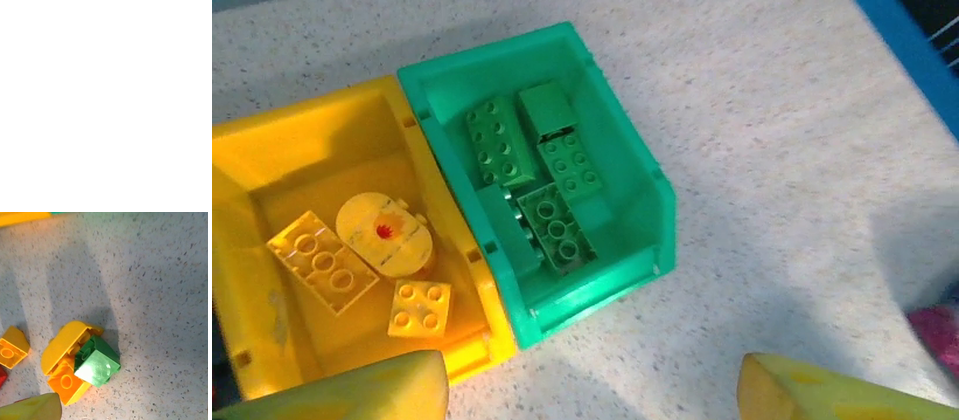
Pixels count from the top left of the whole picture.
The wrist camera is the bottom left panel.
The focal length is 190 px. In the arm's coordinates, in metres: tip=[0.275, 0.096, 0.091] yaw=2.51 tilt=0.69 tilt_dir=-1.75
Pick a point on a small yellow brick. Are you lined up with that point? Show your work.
Small yellow brick: pixel (8, 349)
Where the gripper would land if it went straight down: (165, 383)
Error right in the picture ≈ -0.171 m
Error up in the picture ≈ 0.032 m
Picture right, in the arm's axes = (cos(yaw), sin(yaw)) = (cos(2.51), sin(2.51)) = (-0.807, 0.590)
Picture up, in the arm's axes = (-sin(yaw), cos(yaw)) = (-0.590, -0.807)
Move = error right × picture right + error up × picture up = -0.171 × (-0.807, 0.590) + 0.032 × (-0.590, -0.807) = (0.119, -0.127) m
Goal = tip + move = (0.275, 0.096) + (0.119, -0.127) = (0.394, -0.031) m
Distance to move = √(0.119² + (-0.127)²) = 0.174 m
Lined up (within 0.02 m)? 0.174 ≥ 0.02, so no
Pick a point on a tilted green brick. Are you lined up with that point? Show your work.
Tilted green brick: pixel (96, 361)
Where the gripper would land if it went straight down: (165, 383)
Error right in the picture ≈ -0.054 m
Error up in the picture ≈ 0.020 m
Picture right, in the arm's axes = (cos(yaw), sin(yaw)) = (cos(2.51), sin(2.51)) = (-0.807, 0.590)
Picture up, in the arm's axes = (-sin(yaw), cos(yaw)) = (-0.590, -0.807)
Move = error right × picture right + error up × picture up = -0.054 × (-0.807, 0.590) + 0.020 × (-0.590, -0.807) = (0.032, -0.048) m
Goal = tip + move = (0.275, 0.096) + (0.032, -0.048) = (0.307, 0.048) m
Distance to move = √(0.032² + (-0.048)²) = 0.058 m
Lined up (within 0.02 m)? 0.058 ≥ 0.02, so no
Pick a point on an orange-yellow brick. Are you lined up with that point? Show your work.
Orange-yellow brick: pixel (66, 384)
Where the gripper would land if it went straight down: (165, 383)
Error right in the picture ≈ -0.090 m
Error up in the picture ≈ -0.003 m
Picture right, in the arm's axes = (cos(yaw), sin(yaw)) = (cos(2.51), sin(2.51)) = (-0.807, 0.590)
Picture up, in the arm's axes = (-sin(yaw), cos(yaw)) = (-0.590, -0.807)
Move = error right × picture right + error up × picture up = -0.090 × (-0.807, 0.590) + (-0.003) × (-0.590, -0.807) = (0.074, -0.051) m
Goal = tip + move = (0.275, 0.096) + (0.074, -0.051) = (0.349, 0.045) m
Distance to move = √(0.074² + (-0.051)²) = 0.090 m
Lined up (within 0.02 m)? 0.090 ≥ 0.02, so no
